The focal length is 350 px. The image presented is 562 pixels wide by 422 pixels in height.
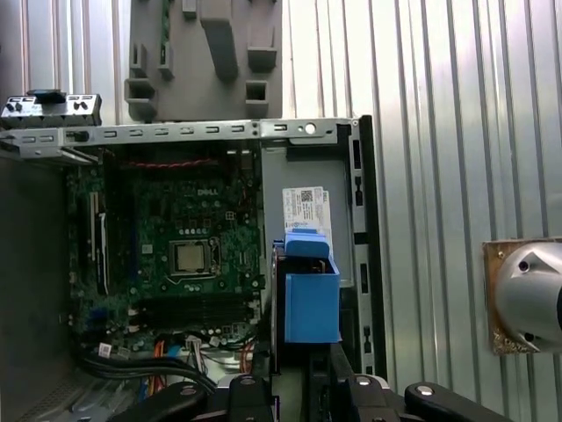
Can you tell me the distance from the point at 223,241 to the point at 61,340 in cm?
22.9

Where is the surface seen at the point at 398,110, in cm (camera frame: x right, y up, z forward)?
(16.6, 14.9, 49.2)

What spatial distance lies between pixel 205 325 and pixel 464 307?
35.8 centimetres

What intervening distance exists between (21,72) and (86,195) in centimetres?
19.6

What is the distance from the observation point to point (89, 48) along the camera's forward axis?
470 mm

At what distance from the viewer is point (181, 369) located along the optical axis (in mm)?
384

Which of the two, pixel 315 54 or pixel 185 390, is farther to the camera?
pixel 315 54

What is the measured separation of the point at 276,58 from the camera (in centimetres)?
45.6

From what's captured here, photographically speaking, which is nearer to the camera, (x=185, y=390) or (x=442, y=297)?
(x=185, y=390)

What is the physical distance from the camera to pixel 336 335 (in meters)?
0.13

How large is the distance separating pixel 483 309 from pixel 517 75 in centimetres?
34.4

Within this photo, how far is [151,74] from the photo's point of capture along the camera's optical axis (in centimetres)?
46.3

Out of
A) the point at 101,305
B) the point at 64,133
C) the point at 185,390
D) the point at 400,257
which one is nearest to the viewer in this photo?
the point at 185,390

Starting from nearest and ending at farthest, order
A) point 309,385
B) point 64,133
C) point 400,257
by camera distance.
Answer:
point 309,385
point 64,133
point 400,257

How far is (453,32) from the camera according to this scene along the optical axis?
1.647ft

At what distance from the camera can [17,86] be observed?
0.46 metres

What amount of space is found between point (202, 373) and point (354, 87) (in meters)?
0.42

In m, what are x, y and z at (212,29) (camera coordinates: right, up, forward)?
(-0.071, 0.191, 0.354)

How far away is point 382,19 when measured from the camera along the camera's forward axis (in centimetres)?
49.7

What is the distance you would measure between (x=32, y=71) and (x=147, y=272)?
0.31m

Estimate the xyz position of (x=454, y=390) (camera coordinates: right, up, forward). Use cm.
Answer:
(24.2, -24.5, 48.0)

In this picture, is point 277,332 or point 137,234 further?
point 137,234

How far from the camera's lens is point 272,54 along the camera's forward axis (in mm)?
449
